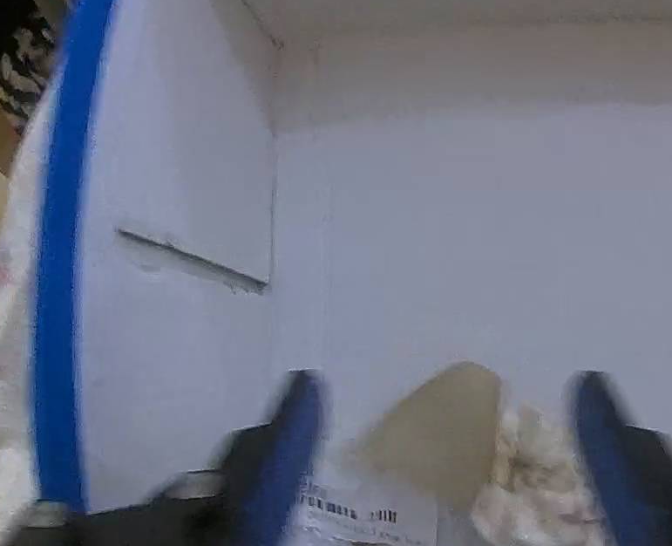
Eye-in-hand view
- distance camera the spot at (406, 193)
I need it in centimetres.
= 20.0
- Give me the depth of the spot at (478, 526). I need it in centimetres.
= 16.2
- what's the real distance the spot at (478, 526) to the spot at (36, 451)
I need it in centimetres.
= 13.7
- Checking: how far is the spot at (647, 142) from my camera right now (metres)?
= 0.176
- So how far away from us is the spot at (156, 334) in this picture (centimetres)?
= 13.4
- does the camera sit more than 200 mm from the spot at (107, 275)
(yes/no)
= No
